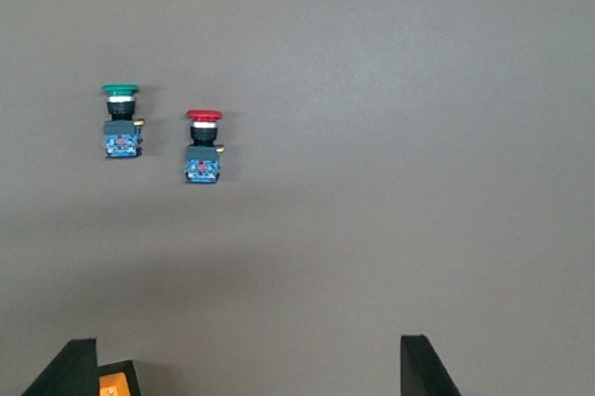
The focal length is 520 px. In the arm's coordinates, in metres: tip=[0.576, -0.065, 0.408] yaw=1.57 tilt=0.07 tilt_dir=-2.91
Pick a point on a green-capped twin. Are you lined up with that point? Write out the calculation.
Green-capped twin: at (122, 120)
Going straight down, the gripper lands at: (277, 195)
Offset right in the picture ≈ -0.163 m
Offset up in the picture ≈ 0.086 m
Picture right, in the arm's axes = (cos(yaw), sin(yaw)) = (cos(1.57), sin(1.57)) = (0.001, 1.000)
Picture up, in the arm's axes = (-sin(yaw), cos(yaw)) = (-1.000, 0.001)
Move = offset right * picture right + offset up * picture up = -0.163 * (0.001, 1.000) + 0.086 * (-1.000, 0.001) = (-0.086, -0.163) m
New position = tip + move = (0.576, -0.065) + (-0.086, -0.163) = (0.490, -0.228) m
Length of the move = sqrt((-0.086)^2 + (-0.163)^2) = 0.184 m
Lined up (within 0.02 m)? 0.184 >= 0.02, so no
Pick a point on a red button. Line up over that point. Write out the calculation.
Red button: at (203, 148)
Going straight down, the gripper lands at: (277, 195)
Offset right in the picture ≈ -0.076 m
Offset up in the picture ≈ 0.055 m
Picture right, in the arm's axes = (cos(yaw), sin(yaw)) = (cos(1.57), sin(1.57)) = (0.001, 1.000)
Picture up, in the arm's axes = (-sin(yaw), cos(yaw)) = (-1.000, 0.001)
Move = offset right * picture right + offset up * picture up = -0.076 * (0.001, 1.000) + 0.055 * (-1.000, 0.001) = (-0.055, -0.076) m
New position = tip + move = (0.576, -0.065) + (-0.055, -0.076) = (0.521, -0.141) m
Length of the move = sqrt((-0.055)^2 + (-0.076)^2) = 0.094 m
Lined up already (within 0.02 m)? 0.094 >= 0.02, so no
